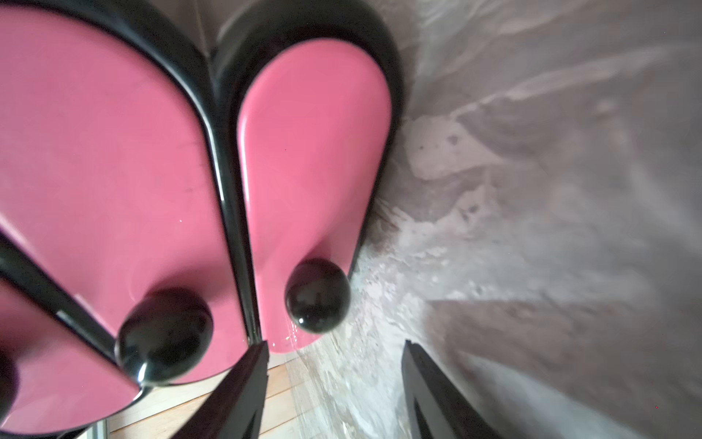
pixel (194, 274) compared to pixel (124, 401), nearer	pixel (194, 274)
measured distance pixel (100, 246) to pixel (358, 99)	8.9 cm
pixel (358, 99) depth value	7.2 cm
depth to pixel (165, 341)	8.7 cm
